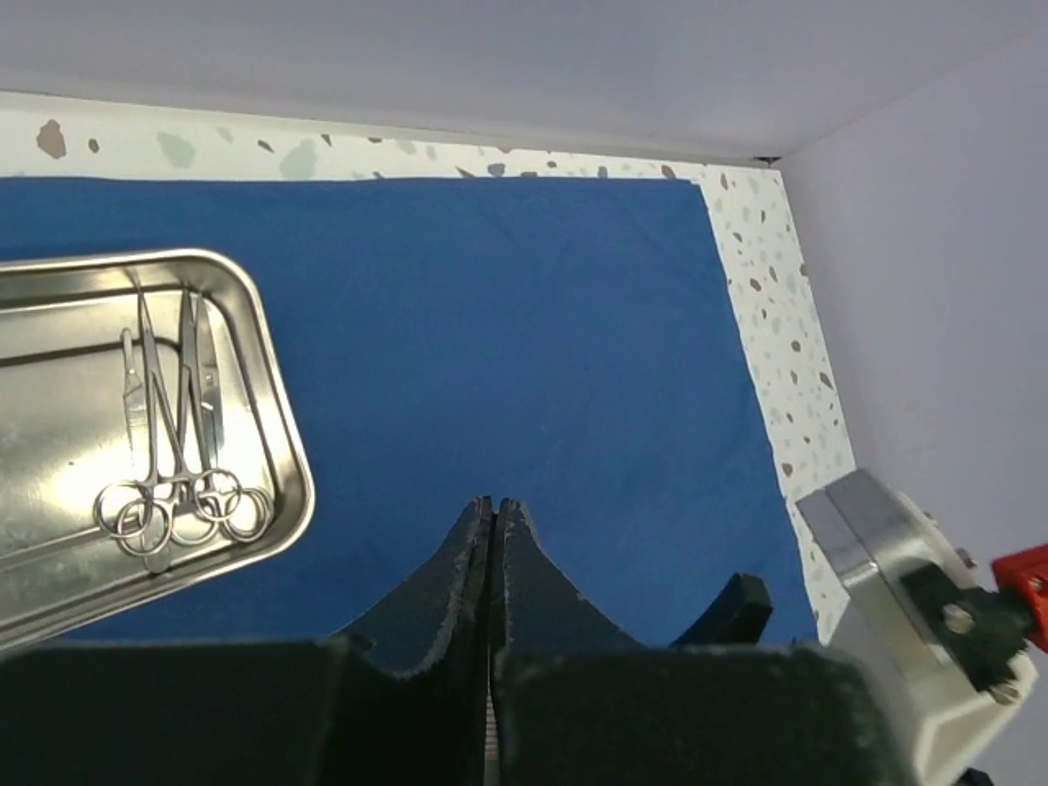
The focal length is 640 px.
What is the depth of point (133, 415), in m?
0.328
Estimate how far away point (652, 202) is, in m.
0.610
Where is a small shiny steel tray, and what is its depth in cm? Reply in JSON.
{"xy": [67, 577], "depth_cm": 30.1}
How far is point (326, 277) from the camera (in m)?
0.402
